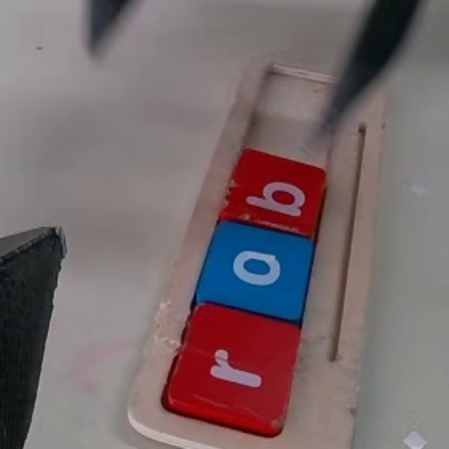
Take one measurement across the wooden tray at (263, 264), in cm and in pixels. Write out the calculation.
Physical span: about 5.9 cm
Edges: (182, 244), (366, 290)
Span in the image = sqrt((366 - 182)^2 + (290 - 244)^2) = 190 px
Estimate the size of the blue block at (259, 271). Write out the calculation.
Physical span: about 3.1 cm
Edges: (205, 260), (307, 281)
Span in the image = sqrt((307 - 205)^2 + (281 - 260)^2) = 104 px
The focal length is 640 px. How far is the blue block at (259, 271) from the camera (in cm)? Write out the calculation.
Depth = focal length * physical span / span in the image = 640 * 3.1 / 104 = 19.1 cm
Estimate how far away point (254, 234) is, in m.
0.200
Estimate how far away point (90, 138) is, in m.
0.235
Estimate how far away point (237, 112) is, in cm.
24.3
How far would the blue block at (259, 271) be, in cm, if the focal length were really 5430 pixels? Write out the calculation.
Depth = focal length * physical span / span in the image = 5430 * 3.1 / 104 = 161.9 cm
